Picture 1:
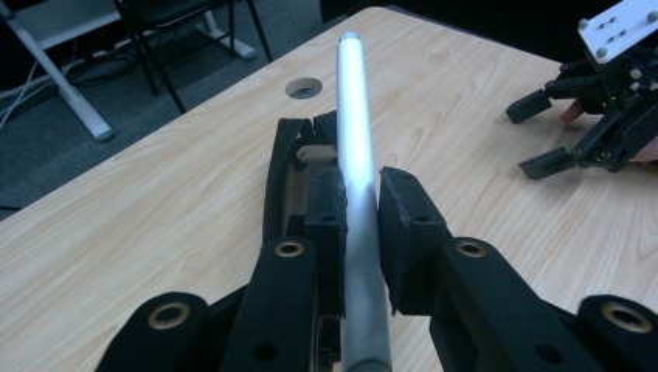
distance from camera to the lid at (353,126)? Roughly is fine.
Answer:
13 cm
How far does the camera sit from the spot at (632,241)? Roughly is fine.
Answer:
28 cm
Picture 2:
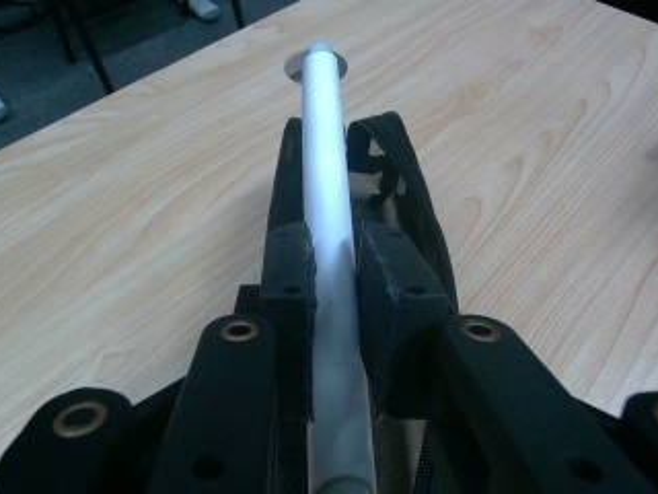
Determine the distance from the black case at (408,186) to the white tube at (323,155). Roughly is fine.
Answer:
7 cm
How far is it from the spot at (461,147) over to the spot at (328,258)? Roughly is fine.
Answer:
23 cm
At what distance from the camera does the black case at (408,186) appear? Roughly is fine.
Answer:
20 cm
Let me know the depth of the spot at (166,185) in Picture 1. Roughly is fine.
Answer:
36 cm
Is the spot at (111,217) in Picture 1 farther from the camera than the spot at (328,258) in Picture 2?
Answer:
Yes
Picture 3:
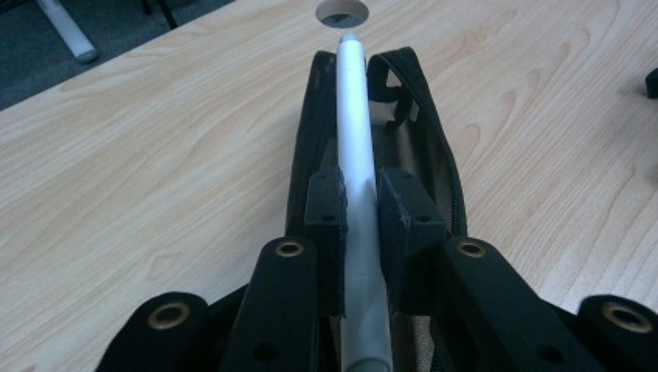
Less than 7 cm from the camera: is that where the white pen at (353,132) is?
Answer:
No
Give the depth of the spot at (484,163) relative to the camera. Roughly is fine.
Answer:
23 cm
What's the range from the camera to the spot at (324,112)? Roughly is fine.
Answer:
16 cm
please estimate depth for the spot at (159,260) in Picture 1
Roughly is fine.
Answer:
30 cm
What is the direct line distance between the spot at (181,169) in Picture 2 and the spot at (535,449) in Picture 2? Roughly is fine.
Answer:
28 cm
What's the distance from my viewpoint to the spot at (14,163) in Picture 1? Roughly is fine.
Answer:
133 cm
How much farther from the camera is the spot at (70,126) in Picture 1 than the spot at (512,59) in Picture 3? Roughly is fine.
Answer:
116 cm
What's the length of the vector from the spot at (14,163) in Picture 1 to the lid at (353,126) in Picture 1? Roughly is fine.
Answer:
174 cm
